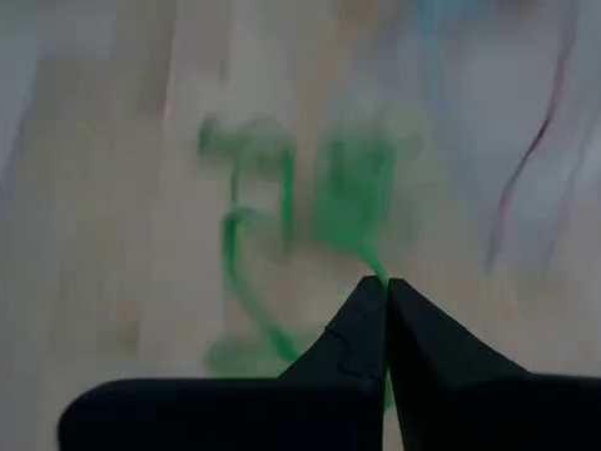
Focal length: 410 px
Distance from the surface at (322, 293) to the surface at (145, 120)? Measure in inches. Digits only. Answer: 6.5
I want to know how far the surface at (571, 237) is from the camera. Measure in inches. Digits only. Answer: 10.1
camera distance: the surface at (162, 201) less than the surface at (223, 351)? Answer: No.
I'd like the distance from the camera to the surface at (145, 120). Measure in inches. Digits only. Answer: 11.0
